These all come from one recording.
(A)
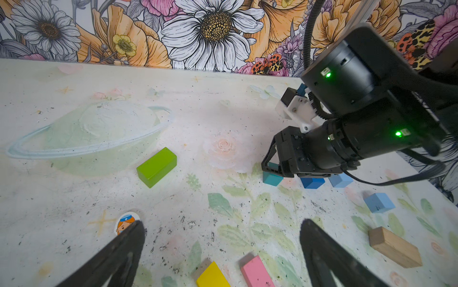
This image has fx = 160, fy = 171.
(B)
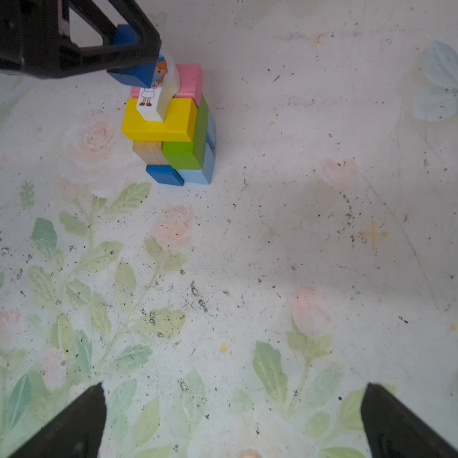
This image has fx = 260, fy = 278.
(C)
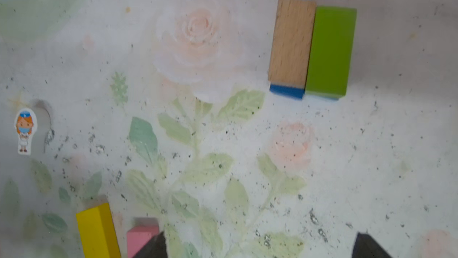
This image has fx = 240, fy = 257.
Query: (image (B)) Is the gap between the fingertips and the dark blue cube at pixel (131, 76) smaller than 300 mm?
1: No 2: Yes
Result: 2
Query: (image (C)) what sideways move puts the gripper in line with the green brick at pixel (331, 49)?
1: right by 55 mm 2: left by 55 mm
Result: 1
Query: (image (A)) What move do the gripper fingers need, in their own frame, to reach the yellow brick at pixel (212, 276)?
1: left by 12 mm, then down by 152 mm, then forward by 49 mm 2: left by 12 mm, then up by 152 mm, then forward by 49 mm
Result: 1
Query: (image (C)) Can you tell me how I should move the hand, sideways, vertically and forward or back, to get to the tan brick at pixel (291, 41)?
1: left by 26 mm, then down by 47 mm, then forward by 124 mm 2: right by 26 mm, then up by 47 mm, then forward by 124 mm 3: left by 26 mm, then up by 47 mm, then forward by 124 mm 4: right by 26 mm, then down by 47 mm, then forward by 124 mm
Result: 2
